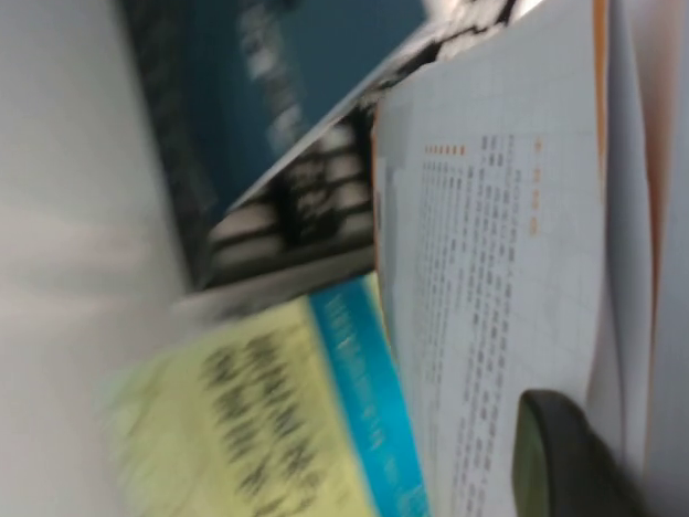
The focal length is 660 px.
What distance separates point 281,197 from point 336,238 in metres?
0.048

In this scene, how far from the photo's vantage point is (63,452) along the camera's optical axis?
433mm

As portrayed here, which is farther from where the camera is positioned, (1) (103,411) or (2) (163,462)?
(1) (103,411)

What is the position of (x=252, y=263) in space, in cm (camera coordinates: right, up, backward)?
(-6.1, -0.3, -44.4)

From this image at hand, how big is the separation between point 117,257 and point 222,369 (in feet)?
0.528

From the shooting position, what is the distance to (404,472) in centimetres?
38.5

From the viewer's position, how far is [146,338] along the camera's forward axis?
47.1 cm

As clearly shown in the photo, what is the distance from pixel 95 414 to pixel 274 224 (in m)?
0.174

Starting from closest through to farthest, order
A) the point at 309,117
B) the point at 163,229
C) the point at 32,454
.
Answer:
the point at 309,117 → the point at 32,454 → the point at 163,229

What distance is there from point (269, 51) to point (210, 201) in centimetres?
13.0

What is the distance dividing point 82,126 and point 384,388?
0.298 meters

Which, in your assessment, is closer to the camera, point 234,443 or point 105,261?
point 234,443

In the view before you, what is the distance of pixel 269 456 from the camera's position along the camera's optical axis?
362 millimetres

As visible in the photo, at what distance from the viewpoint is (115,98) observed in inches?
20.23

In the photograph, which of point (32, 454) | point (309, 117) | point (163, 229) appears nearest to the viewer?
point (309, 117)

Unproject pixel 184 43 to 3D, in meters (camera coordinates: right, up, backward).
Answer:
(-0.099, 0.133, -0.417)

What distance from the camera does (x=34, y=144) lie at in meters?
0.483

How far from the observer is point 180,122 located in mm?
450

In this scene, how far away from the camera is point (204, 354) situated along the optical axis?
0.366 meters

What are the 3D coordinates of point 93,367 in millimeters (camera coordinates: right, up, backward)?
(-170, -74, -454)

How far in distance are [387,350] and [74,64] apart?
32.4 cm

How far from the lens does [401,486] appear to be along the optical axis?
38.3 centimetres

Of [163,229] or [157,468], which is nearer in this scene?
[157,468]
